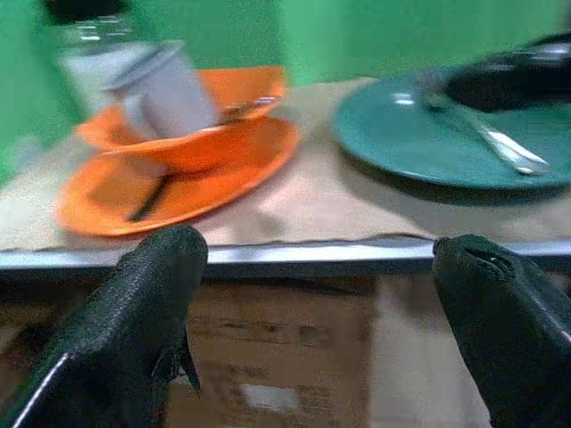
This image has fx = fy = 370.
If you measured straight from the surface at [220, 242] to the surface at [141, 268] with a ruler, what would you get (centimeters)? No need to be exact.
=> Around 18 cm.
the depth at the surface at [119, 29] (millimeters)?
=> Around 404 mm.
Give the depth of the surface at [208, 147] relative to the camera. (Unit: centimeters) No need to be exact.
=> Around 28 cm.
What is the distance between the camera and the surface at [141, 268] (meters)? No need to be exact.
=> Around 0.07 m.
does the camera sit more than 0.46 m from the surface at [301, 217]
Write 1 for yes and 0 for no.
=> 0
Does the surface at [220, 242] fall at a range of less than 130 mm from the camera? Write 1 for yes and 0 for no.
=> 0
